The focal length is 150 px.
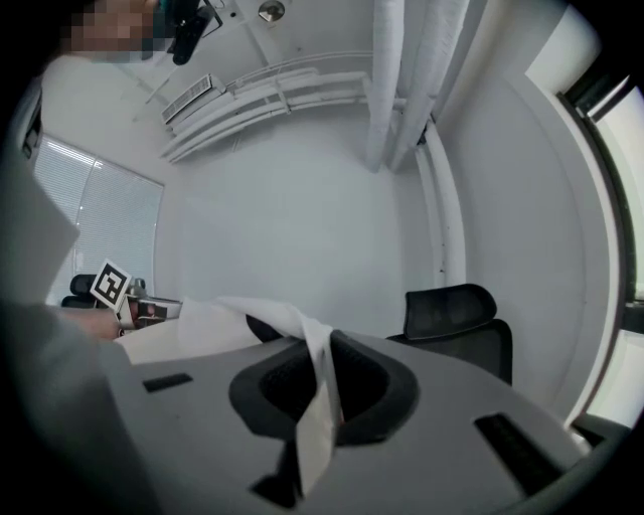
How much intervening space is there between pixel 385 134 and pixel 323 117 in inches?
42.75

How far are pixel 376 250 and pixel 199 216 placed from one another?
7.090 feet

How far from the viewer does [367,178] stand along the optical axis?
127.9cm

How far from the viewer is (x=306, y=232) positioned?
134.0 cm

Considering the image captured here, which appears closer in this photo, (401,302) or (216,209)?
(401,302)

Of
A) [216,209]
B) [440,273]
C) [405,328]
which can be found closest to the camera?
[405,328]

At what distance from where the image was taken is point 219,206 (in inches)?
61.48

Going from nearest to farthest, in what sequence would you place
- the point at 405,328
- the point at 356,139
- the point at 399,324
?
the point at 405,328, the point at 399,324, the point at 356,139

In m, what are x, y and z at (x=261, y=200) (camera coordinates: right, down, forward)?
(-0.666, -0.565, 1.453)

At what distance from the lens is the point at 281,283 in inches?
53.31

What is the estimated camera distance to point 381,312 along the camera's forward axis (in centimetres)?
118.0

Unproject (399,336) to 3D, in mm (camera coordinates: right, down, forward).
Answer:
(236, 259, 421)

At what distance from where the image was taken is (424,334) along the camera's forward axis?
1.282 ft

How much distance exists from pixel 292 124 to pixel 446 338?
2301mm

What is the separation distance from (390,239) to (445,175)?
64.2cm

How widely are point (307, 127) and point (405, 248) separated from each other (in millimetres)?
1688

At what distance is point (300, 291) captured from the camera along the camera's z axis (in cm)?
131.7

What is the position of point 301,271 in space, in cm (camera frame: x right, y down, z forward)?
(-21.4, 14.1, 132.6)

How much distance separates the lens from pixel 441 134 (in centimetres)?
77.4

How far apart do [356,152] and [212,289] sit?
2150 mm

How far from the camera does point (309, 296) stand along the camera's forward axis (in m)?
1.30

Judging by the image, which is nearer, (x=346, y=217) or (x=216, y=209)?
(x=346, y=217)
